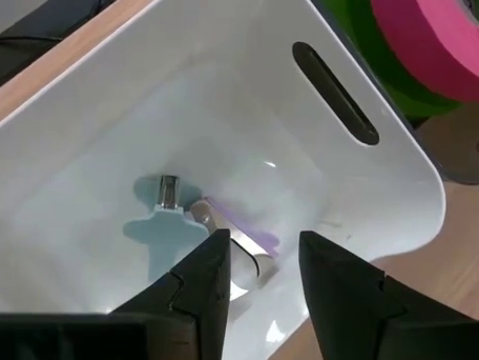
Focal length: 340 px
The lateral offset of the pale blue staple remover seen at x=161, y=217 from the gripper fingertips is 1.7 inches to the left.
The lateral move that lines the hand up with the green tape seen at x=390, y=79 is 2.8 inches to the right.
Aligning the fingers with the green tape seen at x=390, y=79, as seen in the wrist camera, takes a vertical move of 2.0 inches up.
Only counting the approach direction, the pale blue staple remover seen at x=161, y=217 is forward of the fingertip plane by 1.6 inches.
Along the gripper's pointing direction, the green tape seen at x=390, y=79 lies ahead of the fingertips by 3.6 inches.
